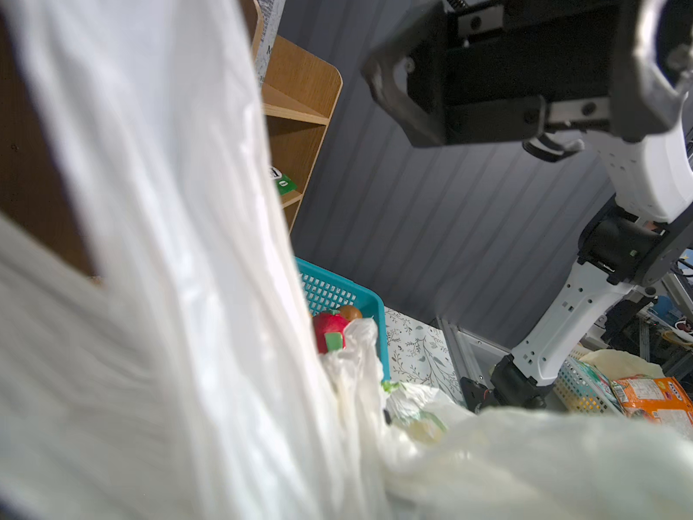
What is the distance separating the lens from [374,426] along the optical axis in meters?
0.082

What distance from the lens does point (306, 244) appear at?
76.8 centimetres

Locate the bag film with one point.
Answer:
[158, 293]

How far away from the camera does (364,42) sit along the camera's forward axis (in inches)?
23.15

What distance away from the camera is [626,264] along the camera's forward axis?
345 mm

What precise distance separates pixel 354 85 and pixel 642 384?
98.3 cm

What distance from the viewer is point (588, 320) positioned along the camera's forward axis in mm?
395

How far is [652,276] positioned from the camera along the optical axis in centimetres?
33.7

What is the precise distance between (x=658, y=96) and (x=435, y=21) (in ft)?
0.338

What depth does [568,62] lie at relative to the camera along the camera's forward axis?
0.131m

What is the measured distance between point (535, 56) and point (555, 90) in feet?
0.063

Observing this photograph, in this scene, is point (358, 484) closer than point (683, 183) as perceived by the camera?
Yes

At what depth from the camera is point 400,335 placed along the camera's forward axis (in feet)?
2.180

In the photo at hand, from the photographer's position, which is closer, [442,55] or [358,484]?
[358,484]

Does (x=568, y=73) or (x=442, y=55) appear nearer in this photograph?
(x=568, y=73)

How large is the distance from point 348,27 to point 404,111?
1.908 feet

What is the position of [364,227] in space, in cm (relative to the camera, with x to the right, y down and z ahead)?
(4.8, -7.5, 73.3)

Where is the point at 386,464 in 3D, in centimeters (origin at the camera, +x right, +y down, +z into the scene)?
(1.0, 4.6, 6.9)
